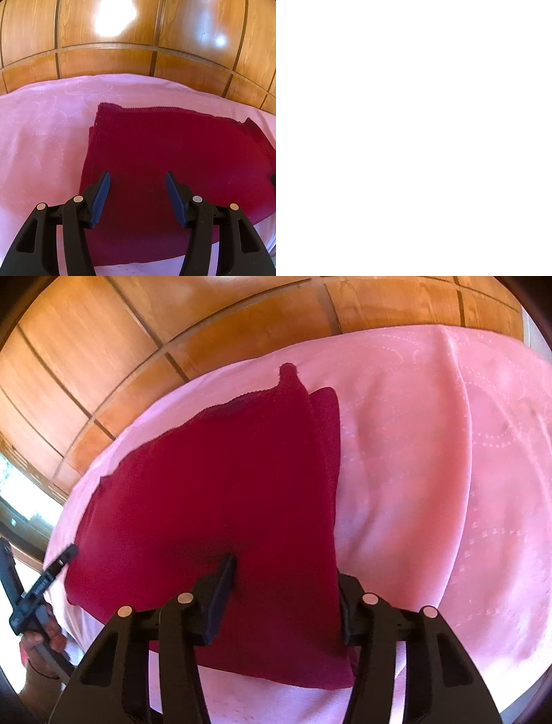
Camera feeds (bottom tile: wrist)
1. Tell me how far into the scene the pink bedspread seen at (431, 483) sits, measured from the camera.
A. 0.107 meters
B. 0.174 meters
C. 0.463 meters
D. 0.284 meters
A
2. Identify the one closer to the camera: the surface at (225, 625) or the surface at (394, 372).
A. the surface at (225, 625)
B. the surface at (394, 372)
A
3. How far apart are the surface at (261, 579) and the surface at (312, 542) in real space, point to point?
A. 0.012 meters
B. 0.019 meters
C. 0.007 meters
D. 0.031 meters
D
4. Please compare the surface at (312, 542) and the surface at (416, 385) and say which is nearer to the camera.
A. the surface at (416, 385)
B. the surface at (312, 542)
B
